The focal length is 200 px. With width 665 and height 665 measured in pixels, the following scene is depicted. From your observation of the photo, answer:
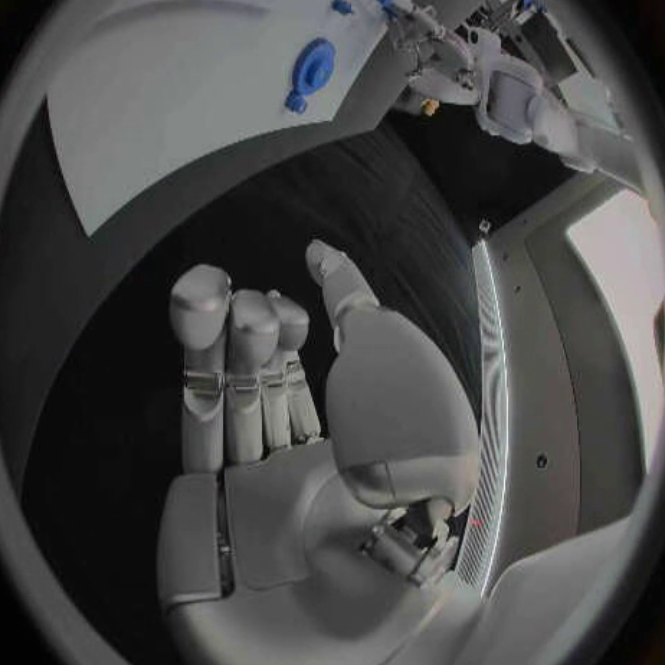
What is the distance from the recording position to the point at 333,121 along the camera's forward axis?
308mm

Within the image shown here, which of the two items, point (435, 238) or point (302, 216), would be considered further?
point (435, 238)

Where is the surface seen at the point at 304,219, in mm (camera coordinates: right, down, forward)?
(-127, -422, 840)

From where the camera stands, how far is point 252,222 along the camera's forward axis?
0.69 metres

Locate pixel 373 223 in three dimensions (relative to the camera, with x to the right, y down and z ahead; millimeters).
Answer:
(258, -536, 1118)

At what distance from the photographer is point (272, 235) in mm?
734

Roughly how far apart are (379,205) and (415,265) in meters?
0.42

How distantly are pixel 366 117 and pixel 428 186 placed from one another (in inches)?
79.08

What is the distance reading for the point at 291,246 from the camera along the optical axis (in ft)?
2.54

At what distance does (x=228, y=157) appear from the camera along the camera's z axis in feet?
0.55

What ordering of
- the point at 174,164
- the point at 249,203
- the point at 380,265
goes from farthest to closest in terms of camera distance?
the point at 380,265 → the point at 249,203 → the point at 174,164

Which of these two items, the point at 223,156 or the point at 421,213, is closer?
the point at 223,156

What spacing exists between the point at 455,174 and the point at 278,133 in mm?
2807

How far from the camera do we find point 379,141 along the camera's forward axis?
4.860 feet

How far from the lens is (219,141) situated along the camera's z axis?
135mm

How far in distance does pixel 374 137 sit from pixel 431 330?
149.2cm

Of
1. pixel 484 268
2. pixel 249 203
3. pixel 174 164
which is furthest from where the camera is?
pixel 484 268

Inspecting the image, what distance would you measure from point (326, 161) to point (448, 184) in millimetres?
2068

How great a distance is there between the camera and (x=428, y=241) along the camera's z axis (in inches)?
59.83

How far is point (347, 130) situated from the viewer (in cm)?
40.2

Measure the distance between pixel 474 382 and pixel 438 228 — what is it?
127.4 centimetres

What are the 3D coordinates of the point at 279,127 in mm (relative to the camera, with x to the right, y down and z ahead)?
(-66, -216, 194)

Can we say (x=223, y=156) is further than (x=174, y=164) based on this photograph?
Yes
